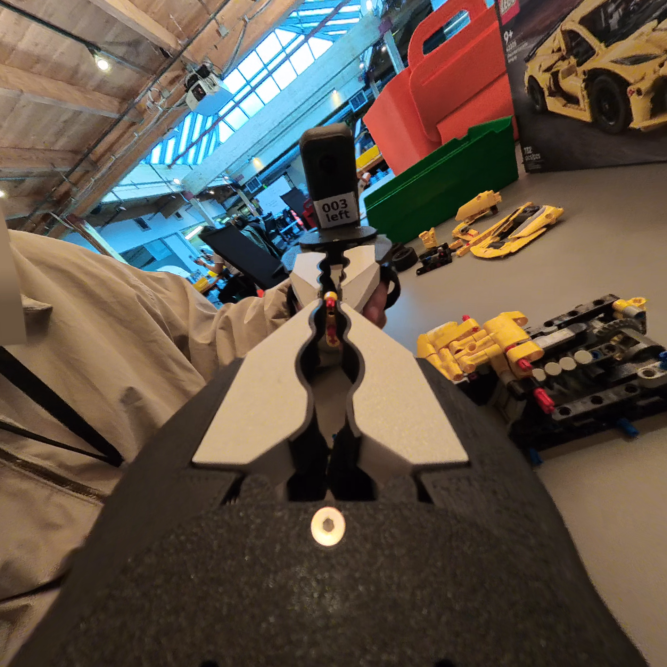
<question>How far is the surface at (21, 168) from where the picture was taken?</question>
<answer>140.9 in</answer>
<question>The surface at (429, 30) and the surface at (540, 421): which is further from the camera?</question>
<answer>the surface at (429, 30)</answer>
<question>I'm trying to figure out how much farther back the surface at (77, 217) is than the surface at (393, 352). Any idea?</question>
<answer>191.2 in</answer>
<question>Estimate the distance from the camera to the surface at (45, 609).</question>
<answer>8.9 in</answer>
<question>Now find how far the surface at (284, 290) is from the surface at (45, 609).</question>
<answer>14.4 in</answer>
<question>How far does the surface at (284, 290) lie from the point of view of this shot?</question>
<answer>15.4 in</answer>
